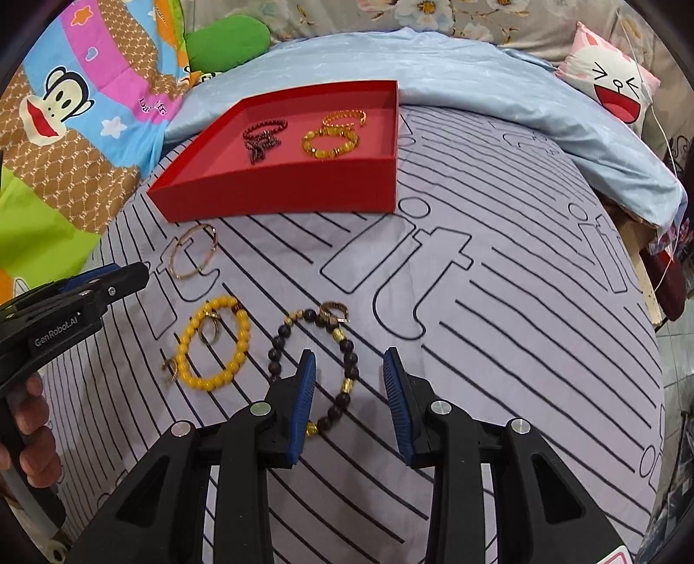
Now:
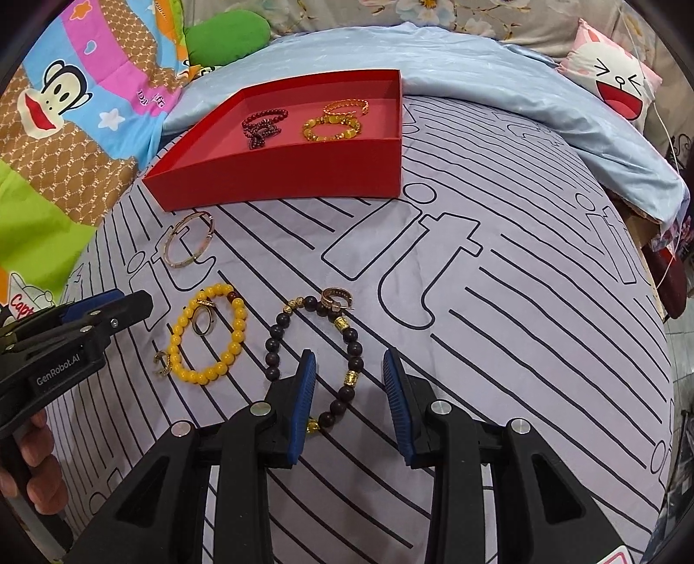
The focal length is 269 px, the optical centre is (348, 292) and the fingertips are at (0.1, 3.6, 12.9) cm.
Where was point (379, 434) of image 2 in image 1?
[374, 438]
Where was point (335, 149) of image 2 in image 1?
[333, 167]
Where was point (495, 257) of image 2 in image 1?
[485, 270]
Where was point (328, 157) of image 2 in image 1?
[326, 174]
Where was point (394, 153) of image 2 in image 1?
[390, 171]
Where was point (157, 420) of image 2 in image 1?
[165, 424]
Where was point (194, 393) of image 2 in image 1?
[201, 399]
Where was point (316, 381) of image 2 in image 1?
[315, 385]
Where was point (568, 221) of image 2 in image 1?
[560, 232]
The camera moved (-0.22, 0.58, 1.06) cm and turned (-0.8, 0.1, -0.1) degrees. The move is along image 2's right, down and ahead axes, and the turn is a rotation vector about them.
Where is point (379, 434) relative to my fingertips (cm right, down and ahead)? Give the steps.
Match in image 1: (374, 438)
Lens distortion: too large to triangulate
Depth by eye ≈ 11.6 cm
Right of the camera ≈ 1.5 cm
Down from the camera ≈ 6.9 cm
From the fingertips = (right, down, depth) - fingertips = (1.5, 6.9, 11.6) - (0.1, 3.6, 12.9) = (1.4, 3.3, -1.3) cm
If I closed now, would that point be between the fingertips? no
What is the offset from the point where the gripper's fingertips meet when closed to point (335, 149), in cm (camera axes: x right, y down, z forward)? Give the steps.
Match in image 1: (333, 167)
Lens distortion: too large to triangulate
Depth by eye ≈ 15.7 cm
Right of the camera ≈ -0.8 cm
Down from the camera ≈ -9.3 cm
From the fingertips = (right, down, depth) - fingertips = (-0.8, -9.3, 15.7) - (0.1, 3.6, 12.9) = (-0.9, -12.9, 2.8) cm
If I closed now, would that point be between the fingertips? no
